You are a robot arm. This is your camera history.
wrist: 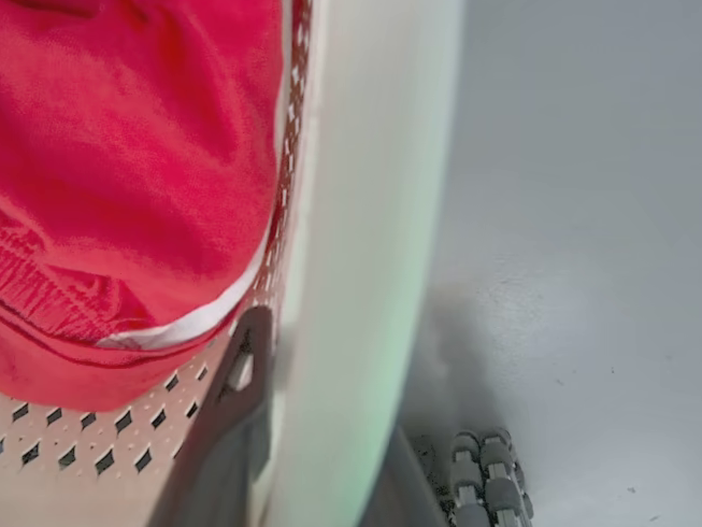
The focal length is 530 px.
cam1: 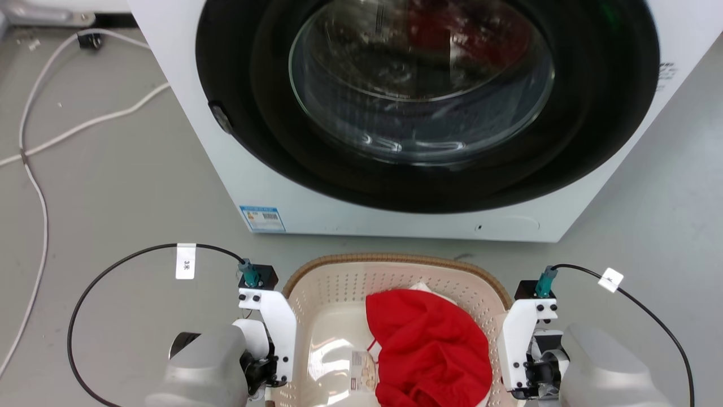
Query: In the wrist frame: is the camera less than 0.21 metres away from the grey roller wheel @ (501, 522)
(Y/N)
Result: N
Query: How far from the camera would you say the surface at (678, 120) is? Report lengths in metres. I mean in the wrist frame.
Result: 0.346
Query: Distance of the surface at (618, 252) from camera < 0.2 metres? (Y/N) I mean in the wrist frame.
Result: N
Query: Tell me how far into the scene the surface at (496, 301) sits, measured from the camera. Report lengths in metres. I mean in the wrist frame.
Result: 0.385
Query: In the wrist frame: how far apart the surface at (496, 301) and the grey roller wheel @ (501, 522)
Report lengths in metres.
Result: 0.145
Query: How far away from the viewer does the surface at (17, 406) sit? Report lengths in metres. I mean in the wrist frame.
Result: 0.182
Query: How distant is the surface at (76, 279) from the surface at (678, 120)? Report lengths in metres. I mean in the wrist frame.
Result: 0.351
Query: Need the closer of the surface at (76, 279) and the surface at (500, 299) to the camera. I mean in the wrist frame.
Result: surface at (76, 279)
